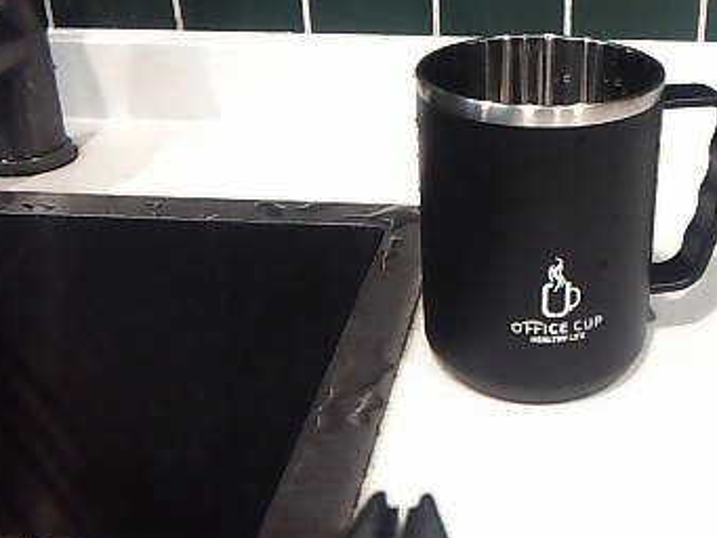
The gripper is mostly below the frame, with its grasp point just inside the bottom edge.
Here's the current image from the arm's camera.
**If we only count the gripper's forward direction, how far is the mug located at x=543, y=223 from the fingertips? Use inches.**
7.2 inches

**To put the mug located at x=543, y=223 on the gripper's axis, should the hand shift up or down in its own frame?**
Down

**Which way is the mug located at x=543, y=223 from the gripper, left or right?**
Right

